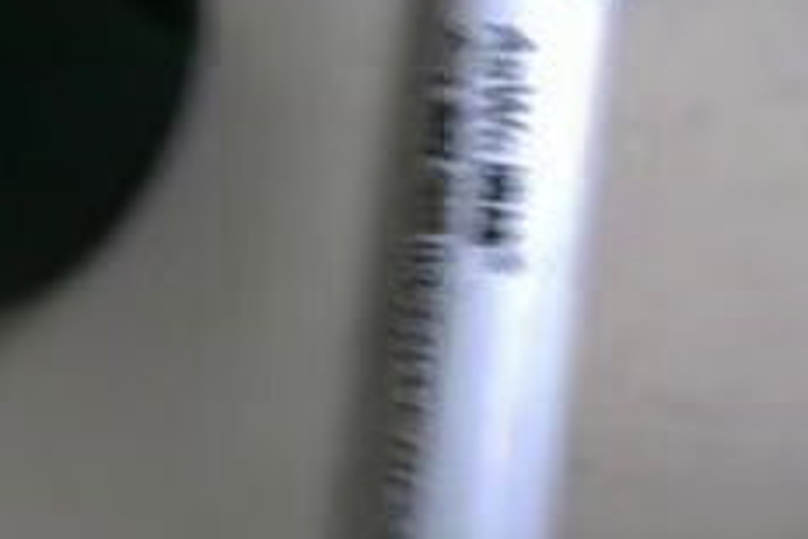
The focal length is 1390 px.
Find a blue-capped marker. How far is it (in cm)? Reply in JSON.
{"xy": [494, 250], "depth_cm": 11.0}
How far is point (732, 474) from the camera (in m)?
0.117
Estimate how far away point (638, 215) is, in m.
0.118
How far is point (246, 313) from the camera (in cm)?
12.9
